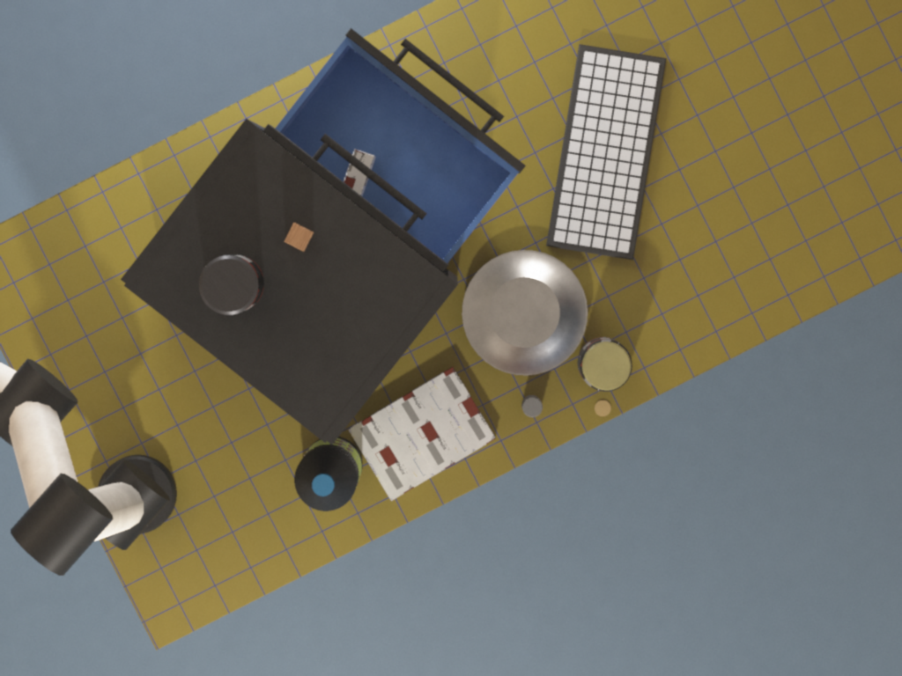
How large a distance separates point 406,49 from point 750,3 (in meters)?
0.634

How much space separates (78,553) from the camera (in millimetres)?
3386

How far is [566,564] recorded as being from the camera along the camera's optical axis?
15.378 feet

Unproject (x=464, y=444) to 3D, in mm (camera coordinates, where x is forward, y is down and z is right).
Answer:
(3991, 156, 20)

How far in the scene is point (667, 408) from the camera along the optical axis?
15.341 feet

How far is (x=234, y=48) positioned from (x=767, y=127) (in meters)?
1.080

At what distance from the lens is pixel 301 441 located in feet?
13.178

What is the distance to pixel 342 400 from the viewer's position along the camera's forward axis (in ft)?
11.401

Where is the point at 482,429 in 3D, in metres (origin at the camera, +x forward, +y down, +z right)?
(3.990, 0.136, 0.046)

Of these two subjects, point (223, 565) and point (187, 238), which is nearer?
point (187, 238)

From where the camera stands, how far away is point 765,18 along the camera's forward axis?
399.0 cm

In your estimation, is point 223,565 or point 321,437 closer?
point 321,437

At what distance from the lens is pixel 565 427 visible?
401.5cm

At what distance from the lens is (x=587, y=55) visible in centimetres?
397.6

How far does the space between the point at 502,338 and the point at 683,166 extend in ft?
1.211

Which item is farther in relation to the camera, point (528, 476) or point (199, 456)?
point (528, 476)

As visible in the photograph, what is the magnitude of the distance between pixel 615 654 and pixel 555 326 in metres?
0.901
